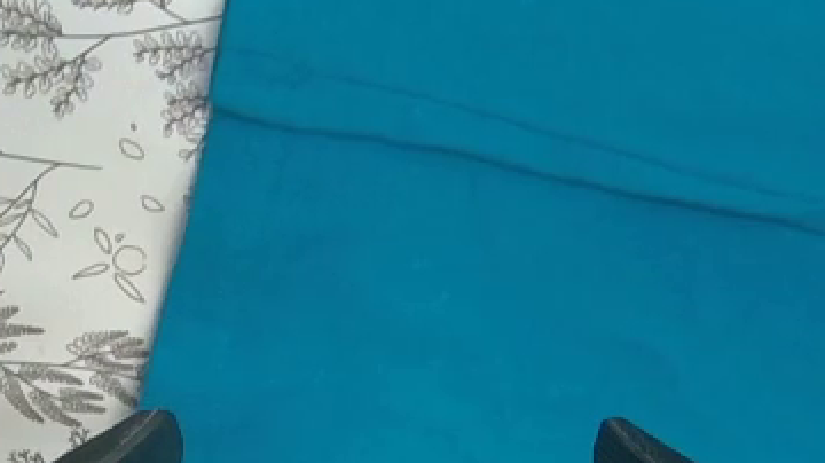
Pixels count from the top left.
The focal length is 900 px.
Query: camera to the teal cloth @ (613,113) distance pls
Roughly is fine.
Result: 11 in
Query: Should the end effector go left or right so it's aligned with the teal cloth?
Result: Right
